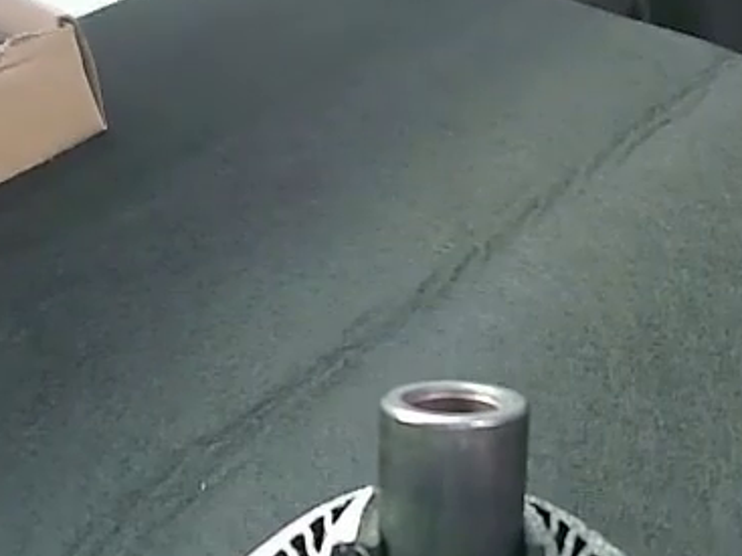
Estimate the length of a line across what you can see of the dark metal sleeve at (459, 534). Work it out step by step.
Physical size ≈ 1.9 cm
Edge pixels: (380, 532), (521, 536)
Apparent size = √((521 - 380)² + (536 - 532)²) = 141 px
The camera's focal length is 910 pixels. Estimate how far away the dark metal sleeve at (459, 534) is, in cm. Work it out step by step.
Distance = focal length × physical size / apparent size = 910 × 1.9 / 141 = 12.3 cm
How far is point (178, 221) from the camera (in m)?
0.367
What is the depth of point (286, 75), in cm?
44.8
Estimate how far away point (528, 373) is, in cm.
30.5
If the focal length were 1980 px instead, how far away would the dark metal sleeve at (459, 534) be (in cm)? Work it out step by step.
Distance = focal length × physical size / apparent size = 1980 × 1.9 / 141 = 26.7 cm
